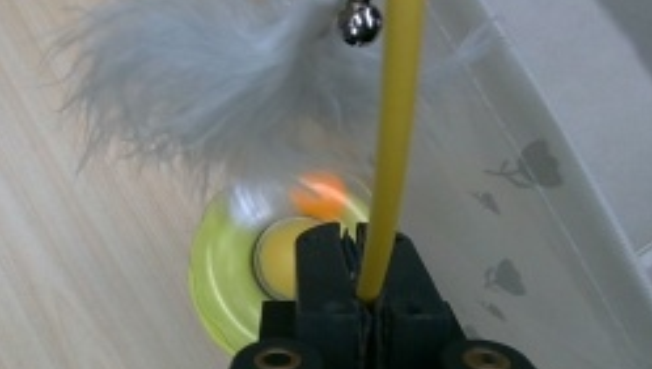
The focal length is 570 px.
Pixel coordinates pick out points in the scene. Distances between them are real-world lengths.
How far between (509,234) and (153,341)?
0.228 m

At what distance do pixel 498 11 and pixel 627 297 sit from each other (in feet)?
0.895

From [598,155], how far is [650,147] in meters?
0.040

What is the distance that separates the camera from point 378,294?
88mm

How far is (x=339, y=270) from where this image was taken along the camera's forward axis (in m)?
0.095

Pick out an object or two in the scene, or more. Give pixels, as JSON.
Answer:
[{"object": "thin yellow arched rod", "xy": [396, 92]}, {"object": "white feather", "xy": [202, 79]}]

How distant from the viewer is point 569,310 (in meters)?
0.235

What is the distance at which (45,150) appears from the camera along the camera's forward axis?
36.2cm

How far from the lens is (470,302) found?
0.332m

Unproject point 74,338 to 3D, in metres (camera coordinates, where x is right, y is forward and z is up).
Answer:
(-0.158, 0.343, -0.097)

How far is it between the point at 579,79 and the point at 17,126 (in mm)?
386

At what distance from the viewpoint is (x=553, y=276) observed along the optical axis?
23.4 cm

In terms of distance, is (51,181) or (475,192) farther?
(51,181)

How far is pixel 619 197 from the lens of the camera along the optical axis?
0.408m

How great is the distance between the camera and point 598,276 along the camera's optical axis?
207 mm

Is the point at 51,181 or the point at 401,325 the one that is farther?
the point at 51,181

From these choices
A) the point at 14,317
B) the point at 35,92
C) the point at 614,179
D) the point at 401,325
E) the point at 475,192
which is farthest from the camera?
the point at 614,179

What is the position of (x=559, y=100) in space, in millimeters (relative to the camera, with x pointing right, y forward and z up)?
(163, 415, 58)
